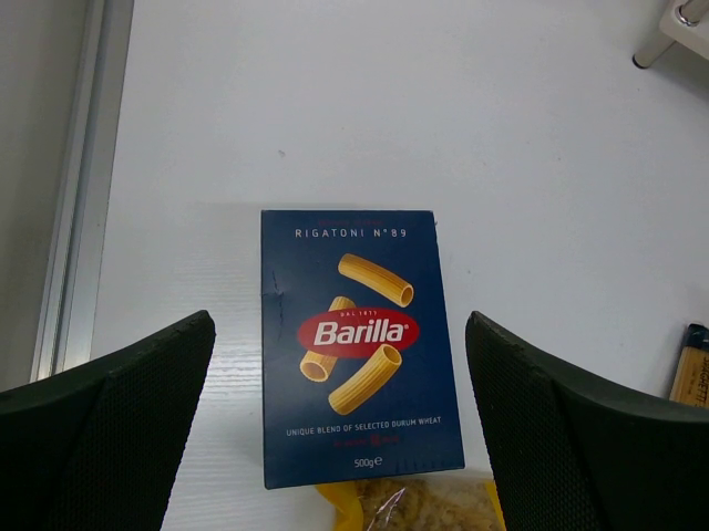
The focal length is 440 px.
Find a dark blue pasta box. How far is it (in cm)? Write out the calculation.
Pixel: (360, 404)
Edges: (336, 212), (365, 477)
Apparent size = sqrt((365 - 336)**2 + (477 - 212)**2) = 267 px
Physical size ~ 18.8 cm
Depth = focal length * physical size / apparent size = 440 * 18.8 / 267 = 31.0 cm
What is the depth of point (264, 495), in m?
0.334
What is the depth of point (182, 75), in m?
0.431
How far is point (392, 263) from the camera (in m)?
0.329
